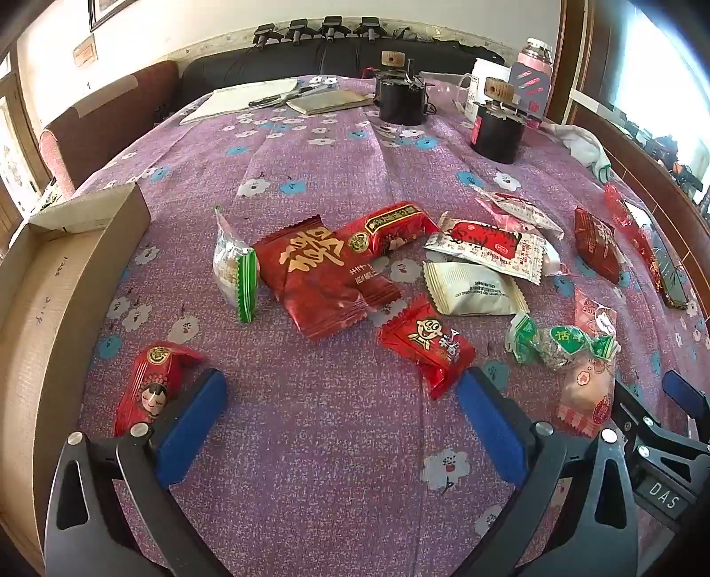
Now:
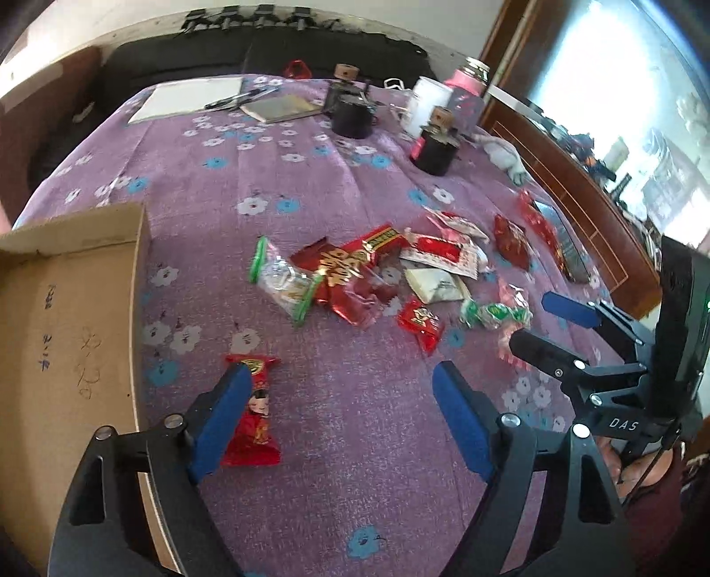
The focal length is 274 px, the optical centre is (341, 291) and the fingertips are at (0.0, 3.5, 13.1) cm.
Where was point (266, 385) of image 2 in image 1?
[166, 382]
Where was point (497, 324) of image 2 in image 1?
[564, 359]
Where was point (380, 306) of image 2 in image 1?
[365, 309]
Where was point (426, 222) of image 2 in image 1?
[475, 207]
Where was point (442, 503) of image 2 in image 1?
out of view
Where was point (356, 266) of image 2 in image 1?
[338, 249]
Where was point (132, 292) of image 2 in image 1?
[83, 271]
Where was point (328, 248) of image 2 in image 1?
[310, 228]
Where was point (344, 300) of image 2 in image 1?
[299, 291]
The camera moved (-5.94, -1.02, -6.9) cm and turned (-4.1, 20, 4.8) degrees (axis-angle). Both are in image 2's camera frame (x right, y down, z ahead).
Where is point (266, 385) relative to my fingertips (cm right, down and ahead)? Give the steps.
Match in image 1: (166, 382)
Lens distortion: too large to triangulate
Estimated depth ≈ 13.5 cm
Right of the camera ≈ -4.0 cm
Down from the camera ≈ 5.0 cm
Offset = (right, down, depth) - fingertips = (-4.0, 5.0, 13.5) - (0.0, 3.5, 13.1) = (-4.0, 1.5, 0.4) cm
Would closing now pinch that exact spot? maybe
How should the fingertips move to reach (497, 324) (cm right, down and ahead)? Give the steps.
Match in image 1: (564, 359)
Lens distortion: too large to triangulate
Estimated depth ≈ 20.3 cm
Right of the camera ≈ 13.1 cm
Down from the camera ≈ 2.8 cm
Offset = (right, down, depth) - fingertips = (13.1, 2.8, 20.3) - (0.0, 3.5, 13.1) = (13.1, -0.7, 7.2) cm
Would closing now pinch that exact spot? no
